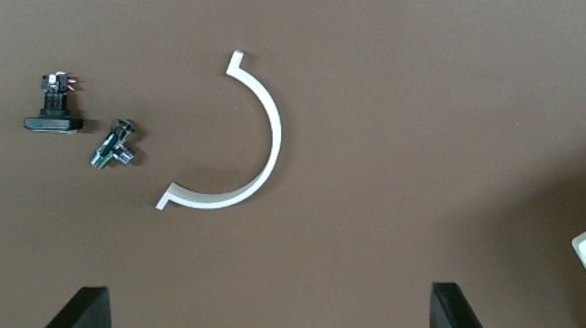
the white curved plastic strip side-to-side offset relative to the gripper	left: 102 millimeters
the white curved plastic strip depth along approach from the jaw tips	424 millimeters
